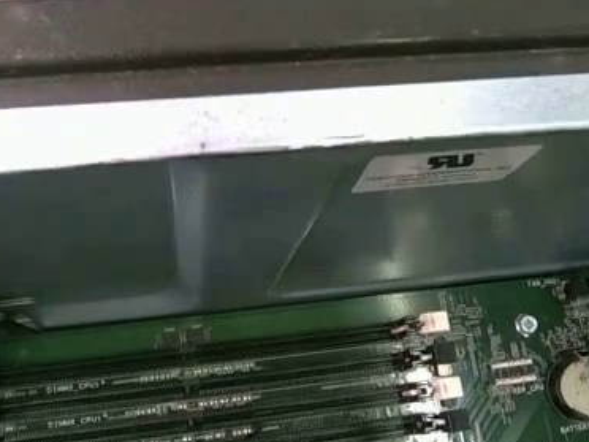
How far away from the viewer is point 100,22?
6.4 cm

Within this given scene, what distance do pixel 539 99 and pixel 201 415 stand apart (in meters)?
0.156

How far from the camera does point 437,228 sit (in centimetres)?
15.0

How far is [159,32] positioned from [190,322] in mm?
151

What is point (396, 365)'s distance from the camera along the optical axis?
20.8 cm

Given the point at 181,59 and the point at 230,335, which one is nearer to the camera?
the point at 181,59

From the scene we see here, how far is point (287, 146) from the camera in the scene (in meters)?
0.065

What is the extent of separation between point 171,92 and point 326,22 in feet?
0.060

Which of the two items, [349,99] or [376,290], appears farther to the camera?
[376,290]

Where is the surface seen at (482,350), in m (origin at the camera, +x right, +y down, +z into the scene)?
(0.065, 0.045, 0.219)

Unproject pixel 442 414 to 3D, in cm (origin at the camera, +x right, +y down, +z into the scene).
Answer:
(4.6, 6.0, 19.5)

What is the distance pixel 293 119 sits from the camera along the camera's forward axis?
6.6 cm

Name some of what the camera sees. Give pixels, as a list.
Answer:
- case wall [233, 190]

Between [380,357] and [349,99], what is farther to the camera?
[380,357]

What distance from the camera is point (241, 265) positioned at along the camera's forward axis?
0.507ft

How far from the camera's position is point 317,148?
0.066 meters

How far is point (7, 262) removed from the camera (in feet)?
0.439

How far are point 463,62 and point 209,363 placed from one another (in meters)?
0.152
